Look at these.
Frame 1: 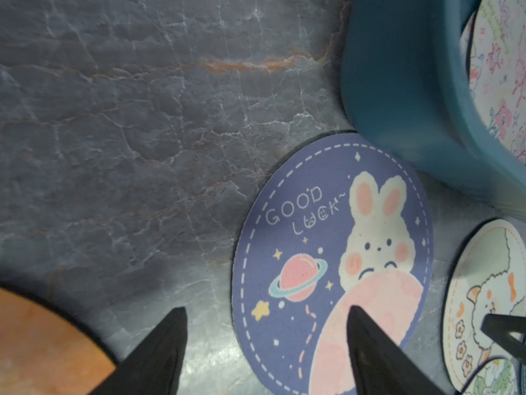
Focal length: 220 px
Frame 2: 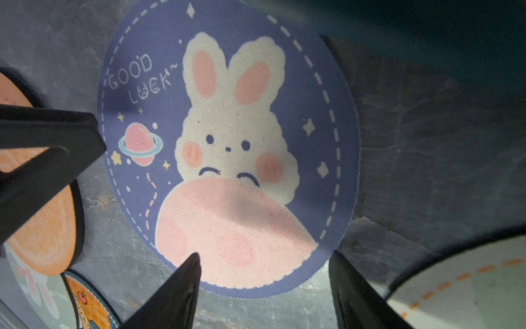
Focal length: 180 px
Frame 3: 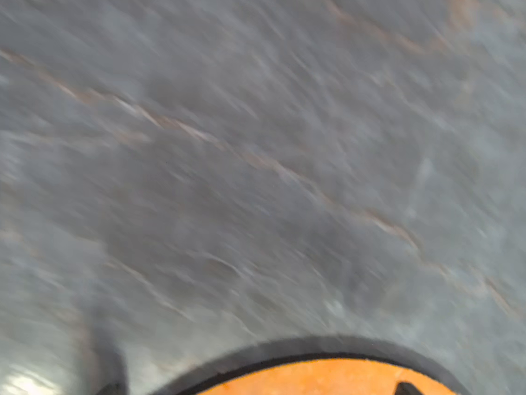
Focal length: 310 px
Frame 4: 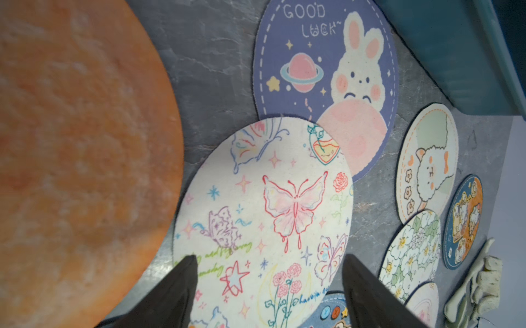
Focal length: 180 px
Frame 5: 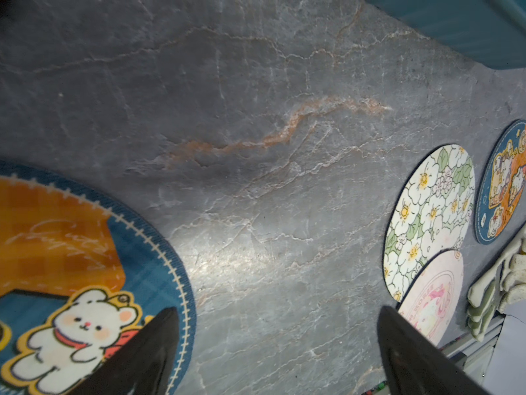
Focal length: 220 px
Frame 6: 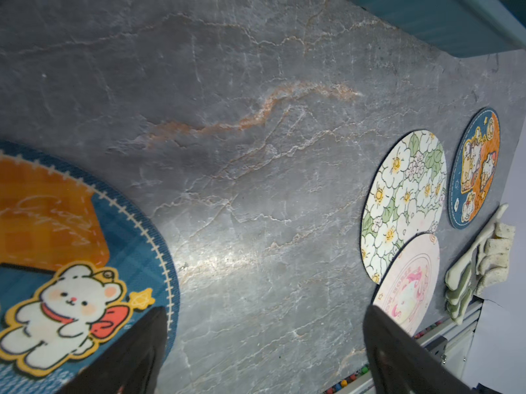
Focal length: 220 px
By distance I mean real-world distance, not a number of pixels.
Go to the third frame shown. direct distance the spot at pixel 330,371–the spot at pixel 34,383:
9.0 centimeters.
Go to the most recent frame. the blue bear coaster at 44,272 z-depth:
10.4 centimeters.
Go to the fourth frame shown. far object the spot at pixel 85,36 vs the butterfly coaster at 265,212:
The butterfly coaster at 265,212.
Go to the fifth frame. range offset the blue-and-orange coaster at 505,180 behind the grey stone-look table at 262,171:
17.9 centimeters.
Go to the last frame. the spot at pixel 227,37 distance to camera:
12.7 centimeters.
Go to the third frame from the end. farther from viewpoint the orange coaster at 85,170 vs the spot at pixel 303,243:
The spot at pixel 303,243.
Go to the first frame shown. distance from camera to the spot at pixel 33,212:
8.6 centimeters.
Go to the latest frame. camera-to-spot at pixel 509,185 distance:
46.0 centimeters.
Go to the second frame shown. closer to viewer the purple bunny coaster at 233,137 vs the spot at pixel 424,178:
The spot at pixel 424,178.
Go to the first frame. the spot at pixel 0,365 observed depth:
8.1 centimeters.
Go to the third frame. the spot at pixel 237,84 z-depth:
9.0 centimeters.
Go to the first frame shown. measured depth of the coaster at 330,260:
14.8 centimeters.
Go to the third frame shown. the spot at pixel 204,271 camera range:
9.1 centimeters.
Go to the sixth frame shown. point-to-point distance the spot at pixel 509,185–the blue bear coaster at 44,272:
70.6 centimeters.
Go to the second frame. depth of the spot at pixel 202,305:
13.8 centimeters.
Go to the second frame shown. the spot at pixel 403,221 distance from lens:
7.9 centimeters.
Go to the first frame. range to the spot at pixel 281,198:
13.0 centimeters.
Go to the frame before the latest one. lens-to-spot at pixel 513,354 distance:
50.1 centimeters.
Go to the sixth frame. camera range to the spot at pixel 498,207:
46.5 centimeters.
